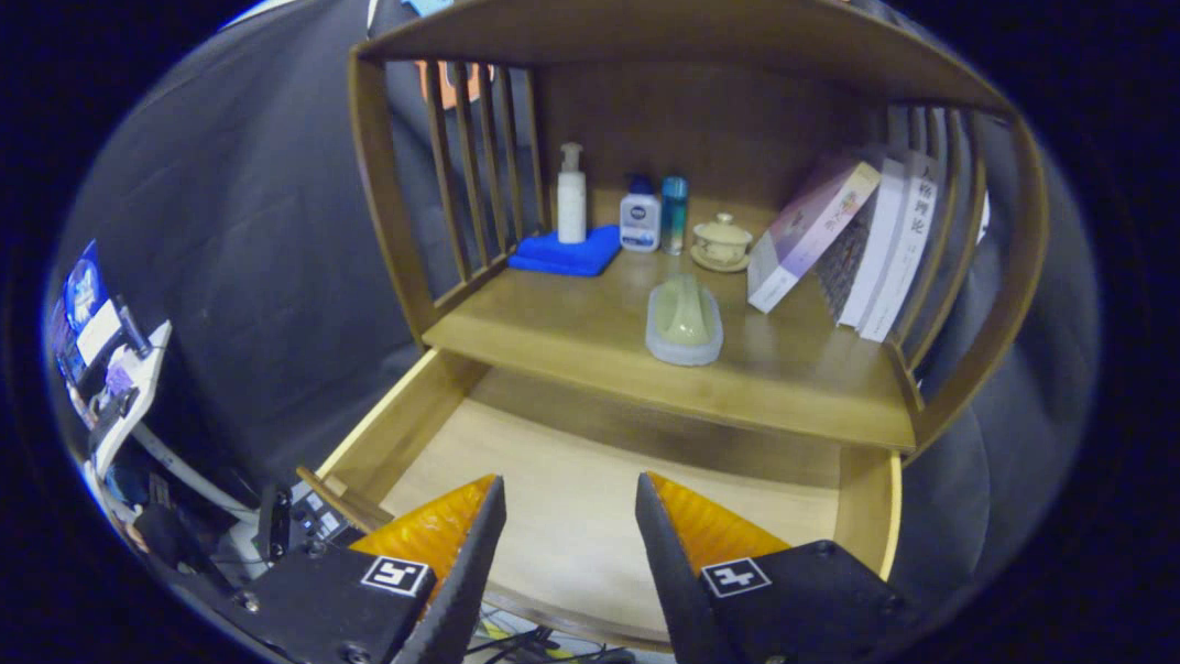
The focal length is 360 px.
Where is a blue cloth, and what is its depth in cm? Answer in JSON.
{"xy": [542, 256], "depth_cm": 48.3}
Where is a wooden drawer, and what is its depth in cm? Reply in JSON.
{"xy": [468, 421], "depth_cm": 42.5}
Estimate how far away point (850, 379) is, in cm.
27.7
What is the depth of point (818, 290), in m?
0.42
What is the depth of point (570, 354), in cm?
33.9
